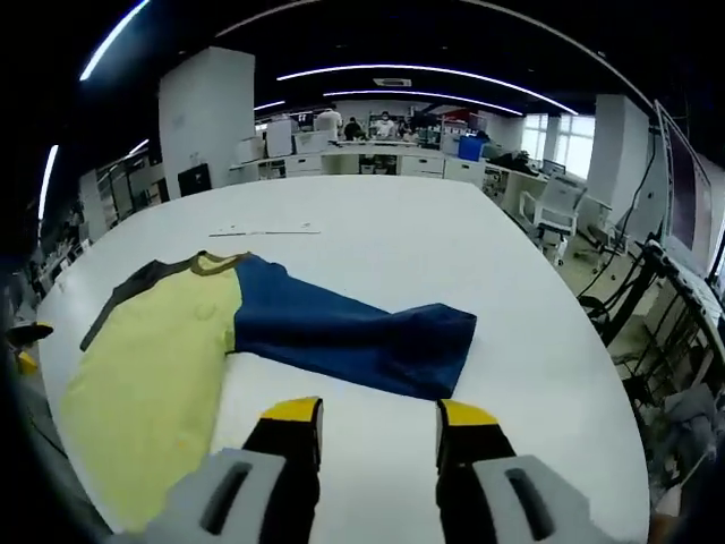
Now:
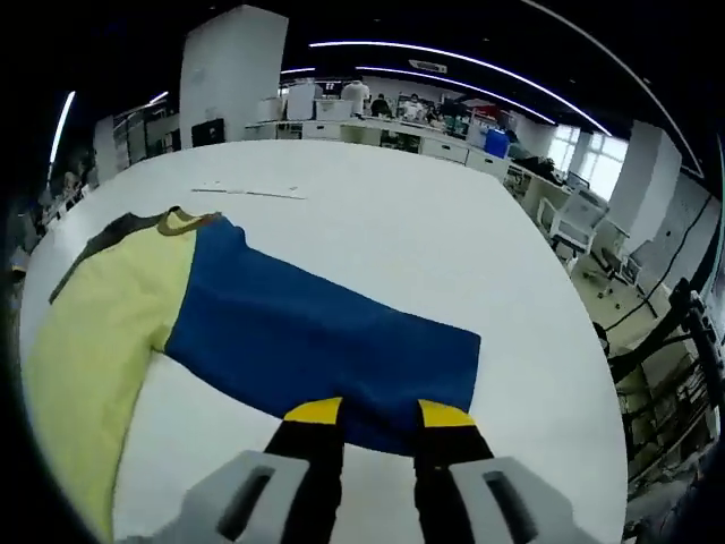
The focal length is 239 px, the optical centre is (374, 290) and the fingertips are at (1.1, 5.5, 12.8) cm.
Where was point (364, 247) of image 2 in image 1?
[376, 263]
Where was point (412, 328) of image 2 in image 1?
[426, 316]
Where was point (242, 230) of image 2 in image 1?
[281, 265]
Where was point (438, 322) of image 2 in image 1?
[446, 306]
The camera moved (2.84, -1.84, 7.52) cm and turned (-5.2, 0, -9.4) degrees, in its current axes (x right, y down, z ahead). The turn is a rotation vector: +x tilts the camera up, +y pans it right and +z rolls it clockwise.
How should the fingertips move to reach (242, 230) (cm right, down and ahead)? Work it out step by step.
Match in image 1: (281, 265)
Lens distortion: too large to triangulate
Estimated depth ≈ 25.2 cm
Right of the camera ≈ -15.9 cm
Down from the camera ≈ -7.2 cm
From the fingertips = (right, down, depth) - fingertips = (-15.9, -7.2, 25.2) - (1.1, 5.5, 12.8) = (-17.0, -12.7, 12.4) cm
Between the fingers? no
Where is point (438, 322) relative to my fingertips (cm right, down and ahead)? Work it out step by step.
Match in image 1: (446, 306)
Lens distortion: small
Corrected for the turn = (446, 306) rotated by (5.2, 0, 9.4) degrees = (444, 296)
Parallax in y = 296 - 322 = -26 px
Pixels from centre = 296 - 290 = 6 px
Depth = (focal length * move down - pixels from centre * move ahead) / parallax = (239 * (-1.84) - 6 * 7.52) / (-26) = (-439.76 - 45.12) / (-26) = -484.88 / (-26) = 18.6 cm
Right of the camera ≈ 5.2 cm
Down from the camera ≈ 2.6 cm
From the fingertips = (right, down, depth) - fingertips = (5.2, 2.6, 18.6) - (1.1, 5.5, 12.8) = (4.1, -2.9, 5.8) cm
Between the fingers? no
